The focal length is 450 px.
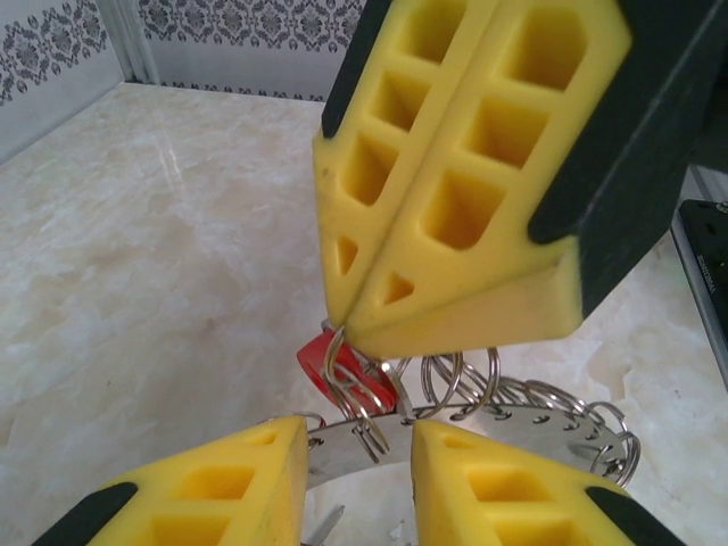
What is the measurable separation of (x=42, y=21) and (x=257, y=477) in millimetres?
724

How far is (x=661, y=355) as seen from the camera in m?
0.312

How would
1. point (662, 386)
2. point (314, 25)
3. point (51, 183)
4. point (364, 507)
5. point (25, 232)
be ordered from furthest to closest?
1. point (314, 25)
2. point (51, 183)
3. point (25, 232)
4. point (662, 386)
5. point (364, 507)

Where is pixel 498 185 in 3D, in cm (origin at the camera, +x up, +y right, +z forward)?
(1.2, 1.9, 6.1)

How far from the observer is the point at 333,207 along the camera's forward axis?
0.079m

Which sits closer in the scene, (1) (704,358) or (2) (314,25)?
(1) (704,358)

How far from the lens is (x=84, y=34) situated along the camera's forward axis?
0.625 meters

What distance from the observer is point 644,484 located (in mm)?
252

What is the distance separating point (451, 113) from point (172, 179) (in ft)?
1.543

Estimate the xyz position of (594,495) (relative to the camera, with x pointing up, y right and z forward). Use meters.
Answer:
(-0.031, 0.034, 0.063)

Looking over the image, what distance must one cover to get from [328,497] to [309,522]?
0.016 meters

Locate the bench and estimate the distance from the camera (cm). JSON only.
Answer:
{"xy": [148, 228], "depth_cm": 42.0}

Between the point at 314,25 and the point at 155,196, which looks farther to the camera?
the point at 314,25

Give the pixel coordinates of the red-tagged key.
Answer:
(324, 366)

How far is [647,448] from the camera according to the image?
10.49 inches

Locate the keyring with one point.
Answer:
(499, 415)

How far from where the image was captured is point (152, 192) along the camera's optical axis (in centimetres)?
46.0

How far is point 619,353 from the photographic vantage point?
1.031ft

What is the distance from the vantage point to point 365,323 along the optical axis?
0.073 m
